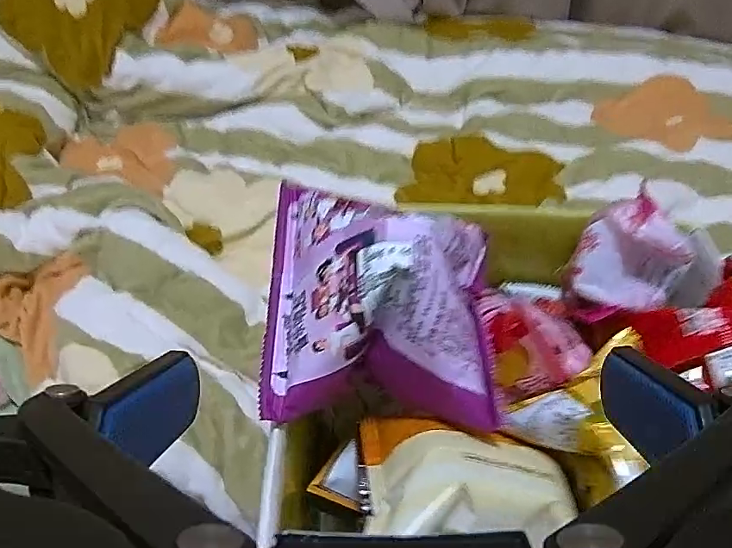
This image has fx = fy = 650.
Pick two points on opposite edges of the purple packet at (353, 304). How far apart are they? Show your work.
Physical span ~ 9.5 cm
Edges: (269, 302), (473, 309)
Apparent span = sqrt((473 - 269)**2 + (309 - 302)**2) = 204 px
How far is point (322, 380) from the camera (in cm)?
26.2
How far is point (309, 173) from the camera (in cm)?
90.8
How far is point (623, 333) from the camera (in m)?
0.303
